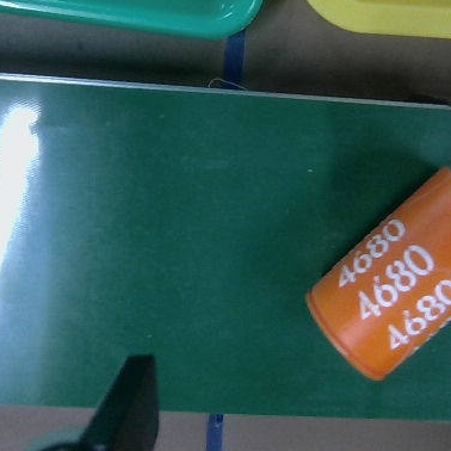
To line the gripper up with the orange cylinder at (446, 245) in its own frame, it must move 2.1 cm up.
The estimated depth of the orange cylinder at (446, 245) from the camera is 21.1 cm.
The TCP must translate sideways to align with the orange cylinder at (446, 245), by 5.1 cm right.
